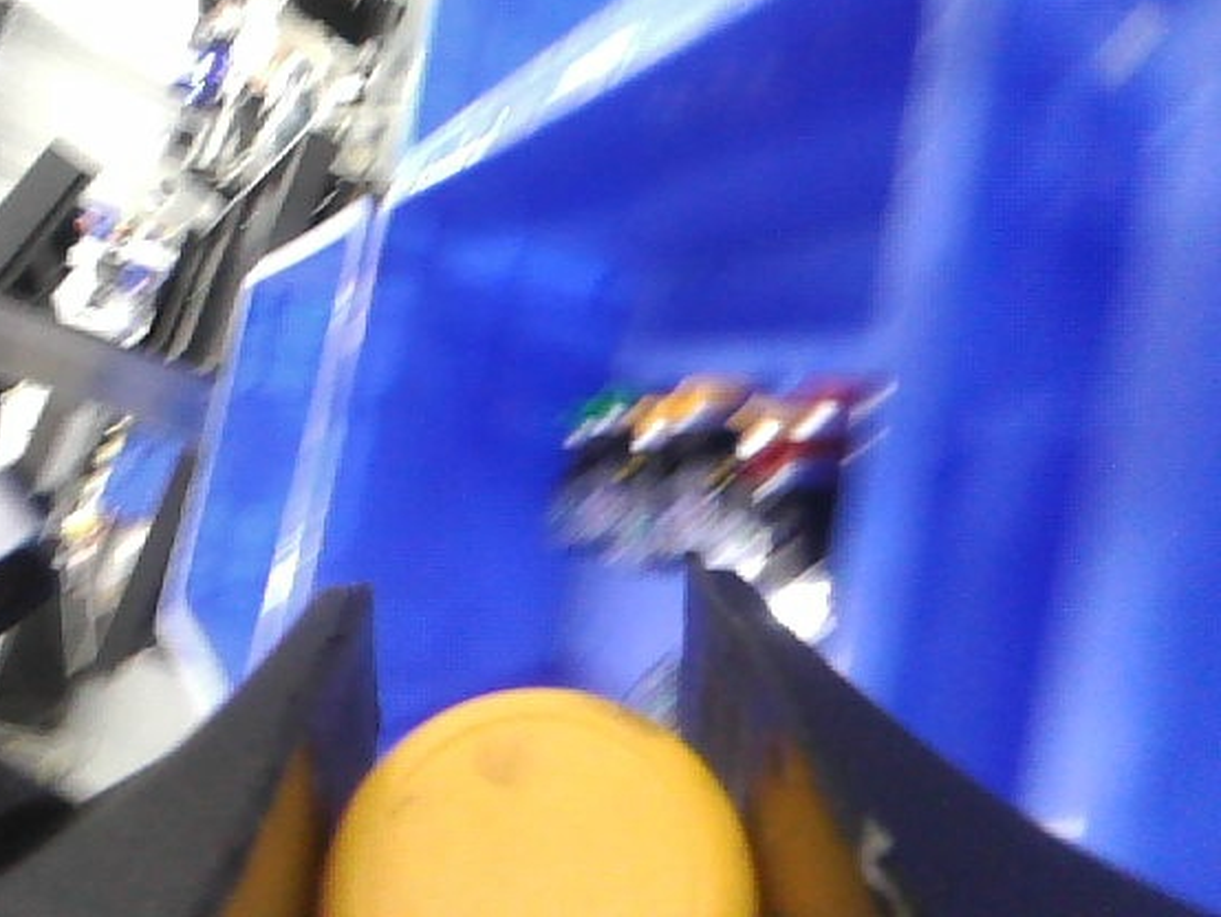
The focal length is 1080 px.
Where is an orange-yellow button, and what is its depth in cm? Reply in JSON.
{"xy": [532, 801], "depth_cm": 9.4}
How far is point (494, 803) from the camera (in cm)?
9.4
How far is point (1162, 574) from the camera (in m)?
0.16
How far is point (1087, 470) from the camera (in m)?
0.21
